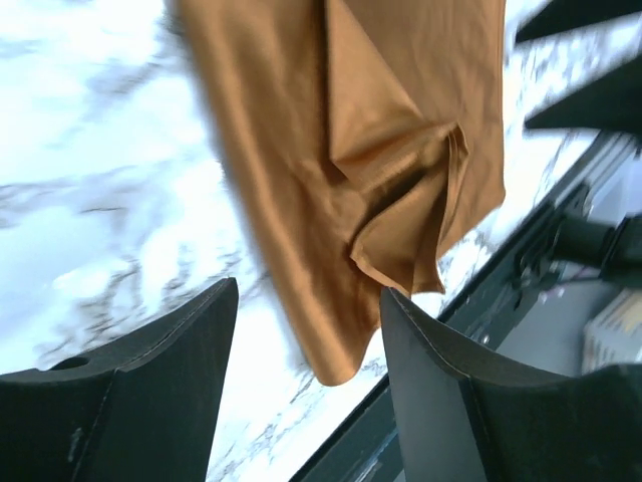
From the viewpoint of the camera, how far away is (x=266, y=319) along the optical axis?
252 millimetres

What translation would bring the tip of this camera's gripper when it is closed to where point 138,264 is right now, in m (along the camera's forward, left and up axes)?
(0.042, 0.084, 0.010)

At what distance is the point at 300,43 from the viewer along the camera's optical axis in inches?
8.33

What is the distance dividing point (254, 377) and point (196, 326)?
0.17 meters

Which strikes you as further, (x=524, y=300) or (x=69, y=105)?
(x=524, y=300)

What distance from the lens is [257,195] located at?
0.21 meters

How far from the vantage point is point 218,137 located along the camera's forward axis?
0.20 meters

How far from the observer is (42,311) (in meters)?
0.17

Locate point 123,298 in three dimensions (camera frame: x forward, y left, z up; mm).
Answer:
(191, 98, -26)

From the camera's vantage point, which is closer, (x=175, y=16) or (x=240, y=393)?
(x=175, y=16)

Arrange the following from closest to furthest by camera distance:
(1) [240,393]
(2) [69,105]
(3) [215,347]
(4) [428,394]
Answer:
(4) [428,394] < (3) [215,347] < (2) [69,105] < (1) [240,393]

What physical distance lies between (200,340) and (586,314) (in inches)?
33.27

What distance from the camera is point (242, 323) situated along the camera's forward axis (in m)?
0.24

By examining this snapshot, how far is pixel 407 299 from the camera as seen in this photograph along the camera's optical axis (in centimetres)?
12.3

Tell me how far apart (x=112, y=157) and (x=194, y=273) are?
0.232 feet

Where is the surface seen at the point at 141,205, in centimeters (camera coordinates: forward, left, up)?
(18.5, 8.6, 1.9)

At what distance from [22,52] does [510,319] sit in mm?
533

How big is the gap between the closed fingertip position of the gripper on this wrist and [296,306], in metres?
0.10

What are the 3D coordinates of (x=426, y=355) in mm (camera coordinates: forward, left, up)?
(83, -22, -23)

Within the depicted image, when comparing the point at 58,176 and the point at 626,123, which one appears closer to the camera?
the point at 58,176

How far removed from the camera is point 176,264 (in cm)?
20.4

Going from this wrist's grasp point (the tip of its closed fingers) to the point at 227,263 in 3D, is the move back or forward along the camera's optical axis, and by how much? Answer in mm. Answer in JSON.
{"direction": "forward", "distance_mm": 74}

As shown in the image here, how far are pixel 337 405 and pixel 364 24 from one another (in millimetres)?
281

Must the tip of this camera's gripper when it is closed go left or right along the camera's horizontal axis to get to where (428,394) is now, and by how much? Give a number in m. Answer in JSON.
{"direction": "right", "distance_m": 0.028}

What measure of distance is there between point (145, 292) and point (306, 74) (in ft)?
0.48

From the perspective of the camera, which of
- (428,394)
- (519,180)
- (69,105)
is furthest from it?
(519,180)

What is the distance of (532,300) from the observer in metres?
0.54
